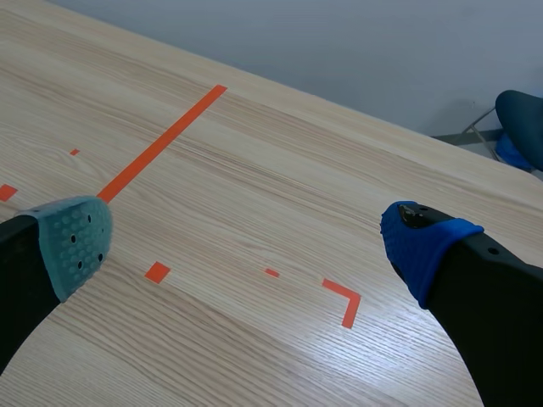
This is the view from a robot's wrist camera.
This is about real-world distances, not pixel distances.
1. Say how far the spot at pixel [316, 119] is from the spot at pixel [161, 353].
The estimated distance from the spot at pixel [161, 353] to the spot at pixel [316, 119] is 38.9 centimeters.
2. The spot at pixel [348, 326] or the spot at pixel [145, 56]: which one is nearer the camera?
When the spot at pixel [348, 326] and the spot at pixel [145, 56] are compared by distance to the camera, the closer is the spot at pixel [348, 326].
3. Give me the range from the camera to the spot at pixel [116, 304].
Along the camera's viewing axis, the spot at pixel [116, 304] is 32.2 centimeters out.
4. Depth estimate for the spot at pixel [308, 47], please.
The spot at pixel [308, 47] is at a depth of 103.9 centimeters.
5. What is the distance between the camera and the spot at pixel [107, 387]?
Looking through the camera, the spot at pixel [107, 387] is about 28.0 centimeters away.
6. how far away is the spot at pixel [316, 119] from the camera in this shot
From where the picture was taken, the spot at pixel [316, 119] is about 52.7 centimeters away.
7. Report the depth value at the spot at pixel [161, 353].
The spot at pixel [161, 353] appears at a camera distance of 30.0 centimeters.
